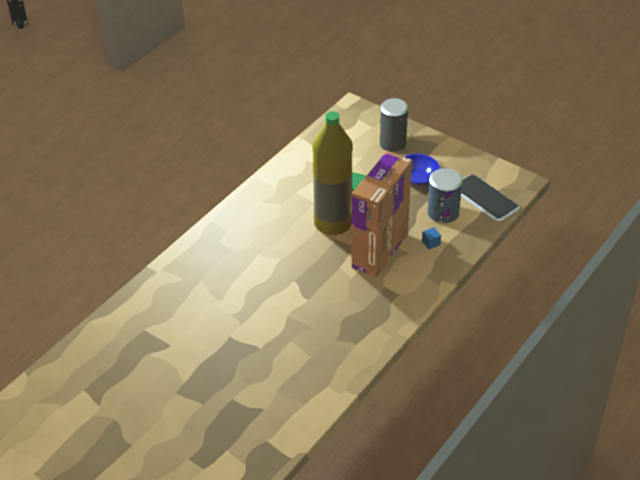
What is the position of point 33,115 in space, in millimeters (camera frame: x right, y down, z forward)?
(-1091, -474, 4428)

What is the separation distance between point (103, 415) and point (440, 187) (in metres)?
0.889

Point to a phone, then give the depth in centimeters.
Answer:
(487, 198), 271.4 centimeters

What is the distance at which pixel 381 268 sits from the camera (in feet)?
8.390

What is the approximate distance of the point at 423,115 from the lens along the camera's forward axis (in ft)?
14.433

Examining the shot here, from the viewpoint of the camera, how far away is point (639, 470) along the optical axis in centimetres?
325.7

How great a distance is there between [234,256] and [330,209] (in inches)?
9.41

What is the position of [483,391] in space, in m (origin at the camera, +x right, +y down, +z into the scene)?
(0.487, 0.451, 3.462)

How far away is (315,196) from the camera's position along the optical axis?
259.1 cm

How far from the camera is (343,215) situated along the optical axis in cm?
261.1

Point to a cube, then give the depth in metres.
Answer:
(431, 238), 2.589 metres

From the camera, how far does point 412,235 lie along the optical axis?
2641mm

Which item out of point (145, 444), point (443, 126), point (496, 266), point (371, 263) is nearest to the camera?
point (145, 444)

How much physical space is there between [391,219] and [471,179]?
0.347 metres

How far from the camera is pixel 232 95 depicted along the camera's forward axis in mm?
4501

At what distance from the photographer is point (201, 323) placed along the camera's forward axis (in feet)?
8.068

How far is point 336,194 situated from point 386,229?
0.478 feet

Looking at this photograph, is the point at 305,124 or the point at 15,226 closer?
the point at 15,226

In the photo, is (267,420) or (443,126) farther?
(443,126)
